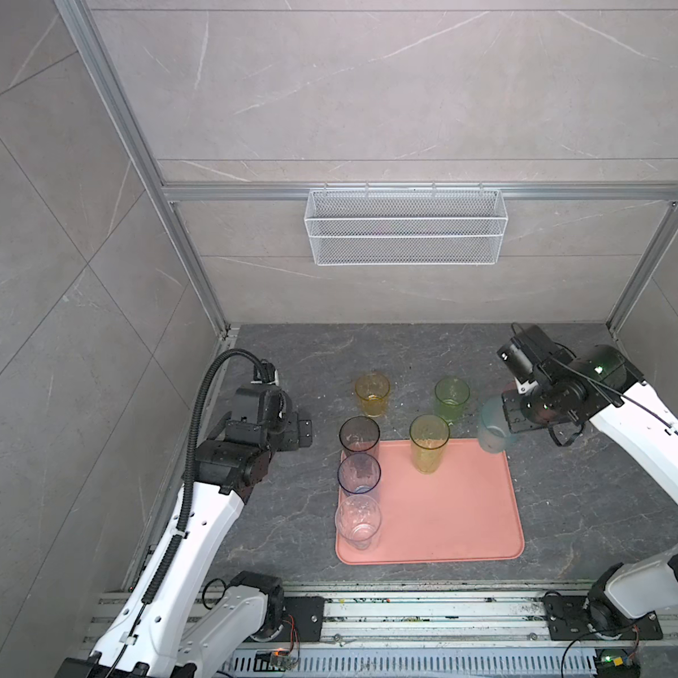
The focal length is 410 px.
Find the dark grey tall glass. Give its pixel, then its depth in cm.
(363, 433), 81.2 cm
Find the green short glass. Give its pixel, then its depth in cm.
(450, 399), 104.4 cm
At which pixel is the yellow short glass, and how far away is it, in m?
(374, 401), 0.972 m
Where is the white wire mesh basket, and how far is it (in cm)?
(339, 234), 90.3 cm
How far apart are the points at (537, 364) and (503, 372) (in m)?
0.610
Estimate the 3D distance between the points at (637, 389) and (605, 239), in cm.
73.7
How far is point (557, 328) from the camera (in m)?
1.231
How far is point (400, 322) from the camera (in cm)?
125.0
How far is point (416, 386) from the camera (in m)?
1.099
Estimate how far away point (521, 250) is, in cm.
107.6
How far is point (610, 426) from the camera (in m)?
0.463
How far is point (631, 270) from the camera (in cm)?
113.6
